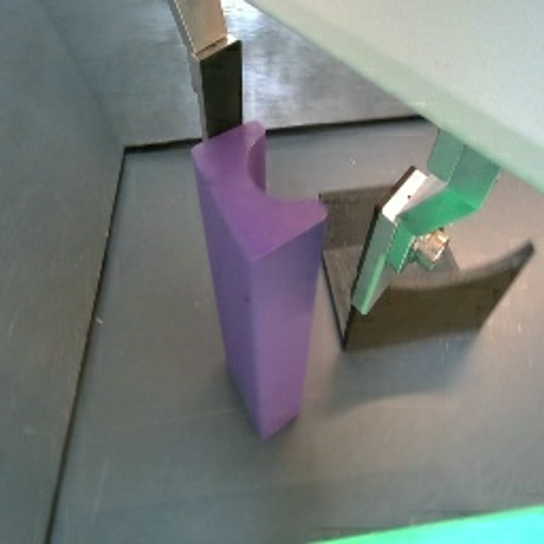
If I'm looking through this camera, how far away is the surface at x=302, y=462, in cm? Just the number.
Answer:
22.9
The surface at x=90, y=188 is it farther from camera than the surface at x=124, y=338? Yes or no?
Answer:
yes
farther from camera: the surface at x=15, y=56 than the surface at x=236, y=30? Yes or no?
Answer:
no
The surface at x=302, y=462 is how far from the surface at x=90, y=188, in cm? Just the number.
Answer:
27.5
Is it the surface at x=113, y=300 or the surface at x=64, y=517 that's closer to the camera?
Answer:
surface at x=64, y=517
What's the straight distance from the surface at x=15, y=56 over to the surface at x=236, y=30, in cm? Just the number.
Answer:
22.3
